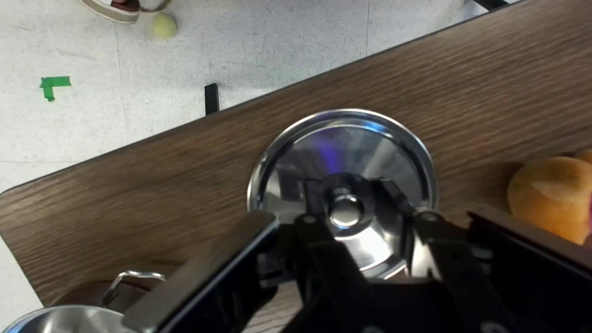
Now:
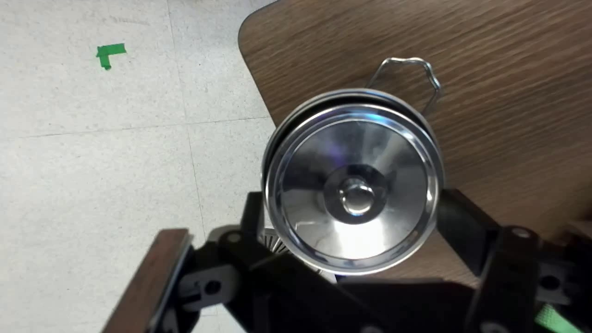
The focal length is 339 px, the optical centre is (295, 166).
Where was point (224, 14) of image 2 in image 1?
[174, 56]
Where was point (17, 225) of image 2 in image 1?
out of view
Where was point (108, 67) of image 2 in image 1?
[51, 99]
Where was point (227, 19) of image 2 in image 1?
[177, 61]
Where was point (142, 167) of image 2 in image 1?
hidden
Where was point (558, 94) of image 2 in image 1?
hidden
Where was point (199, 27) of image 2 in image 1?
[147, 67]
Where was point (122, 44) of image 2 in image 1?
[67, 77]
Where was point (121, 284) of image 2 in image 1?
hidden
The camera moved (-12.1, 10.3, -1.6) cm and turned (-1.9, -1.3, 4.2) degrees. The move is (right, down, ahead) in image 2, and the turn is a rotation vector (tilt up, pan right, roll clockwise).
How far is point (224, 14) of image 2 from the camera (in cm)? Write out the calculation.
Same point in image 1: (174, 56)
Lens distortion: small
Corrected for the turn = (174, 56) rotated by (1.9, 1.3, -4.2) degrees = (173, 53)
Disparity in x = 173 − 224 = -51 px
Pixels from centre = 173 − 295 = -122 px
Depth = (focal length × move right − pixels from centre × move ahead) / disparity = (339 × (-12.1) − (-122) × (-1.6)) / (-51) = (-4101.9 − 195.2) / (-51) = -4297.1 / (-51) = 84.3 cm
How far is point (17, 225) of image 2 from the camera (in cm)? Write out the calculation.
Same point in image 1: out of view, so can't triangulate
Depth ≈ 100.3 cm
